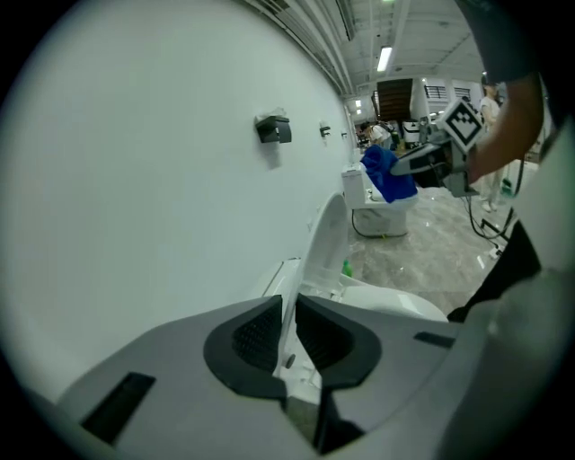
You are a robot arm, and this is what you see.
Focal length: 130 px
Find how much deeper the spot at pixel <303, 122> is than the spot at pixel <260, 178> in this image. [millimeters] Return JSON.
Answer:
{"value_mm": 373}
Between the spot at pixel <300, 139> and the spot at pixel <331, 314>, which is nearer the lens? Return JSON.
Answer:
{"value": "spot at pixel <331, 314>"}
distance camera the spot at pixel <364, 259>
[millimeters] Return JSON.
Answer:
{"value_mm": 1049}
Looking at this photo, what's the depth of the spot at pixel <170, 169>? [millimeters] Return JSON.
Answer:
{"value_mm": 305}
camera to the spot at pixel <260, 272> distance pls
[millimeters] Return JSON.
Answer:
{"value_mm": 627}
